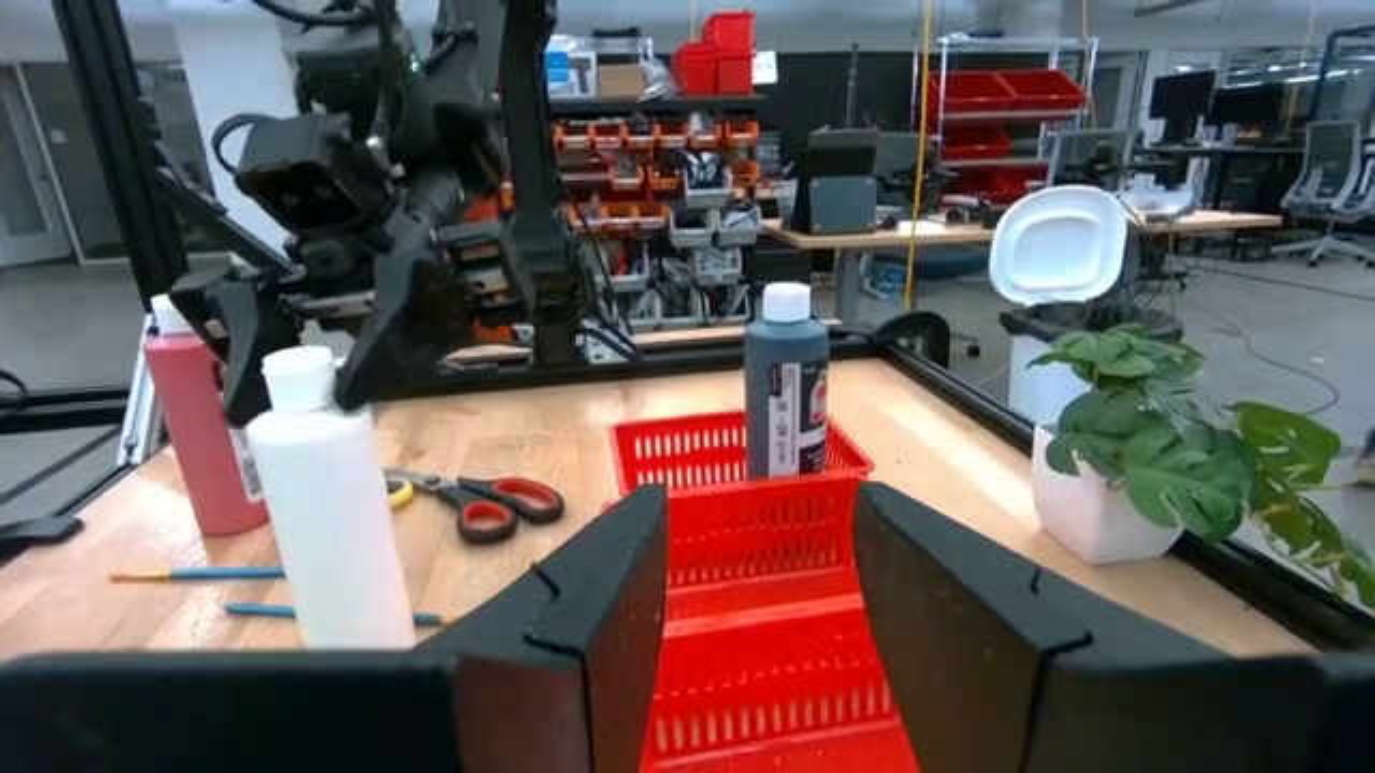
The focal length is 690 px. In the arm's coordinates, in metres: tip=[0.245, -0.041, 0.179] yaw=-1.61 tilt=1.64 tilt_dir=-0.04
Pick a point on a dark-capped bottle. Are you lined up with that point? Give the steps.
Dark-capped bottle: pixel (789, 383)
Going straight down, the gripper lands: below the image
Gap right in the image ≈ 0.042 m
Gap up in the image ≈ 0.267 m
Image right, in the arm's axes = (cos(yaw), sin(yaw)) = (cos(-1.61), sin(-1.61)) = (-0.039, -0.999)
Image up, in the arm's axes = (-sin(yaw), cos(yaw)) = (0.999, -0.039)
Move = gap right × image right + gap up × image up = 0.042 × (-0.039, -0.999) + 0.267 × (0.999, -0.039) = (0.265, -0.052) m
New position = tip + move = (0.245, -0.041) + (0.265, -0.052) = (0.510, -0.093) m
Distance to move = √(0.265² + (-0.052)²) = 0.270 m
Lined up (within 0.02 m)? 0.270 ≥ 0.02, so no
